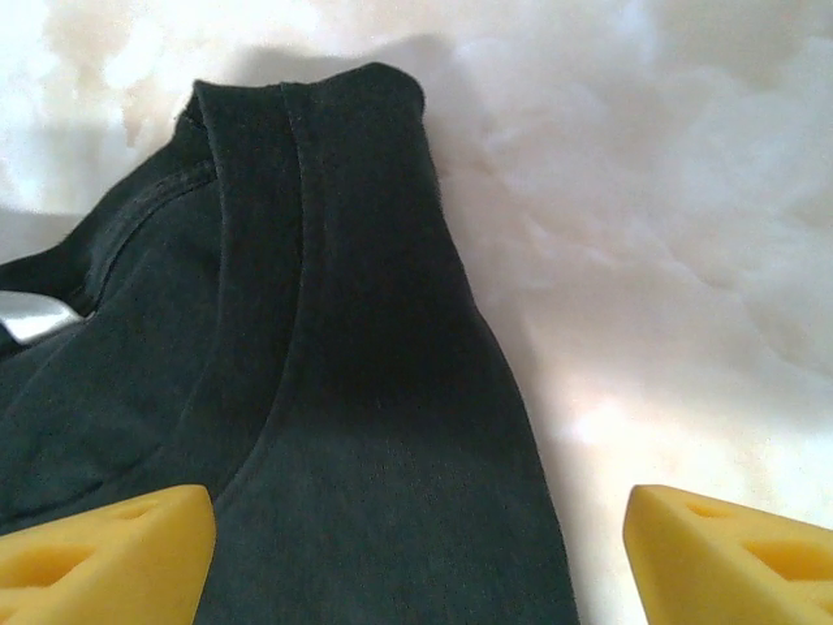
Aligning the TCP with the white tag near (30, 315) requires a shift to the left.
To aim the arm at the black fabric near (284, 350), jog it 35 millimeters left and 6 millimeters up.
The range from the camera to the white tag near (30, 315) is 152 millimeters.
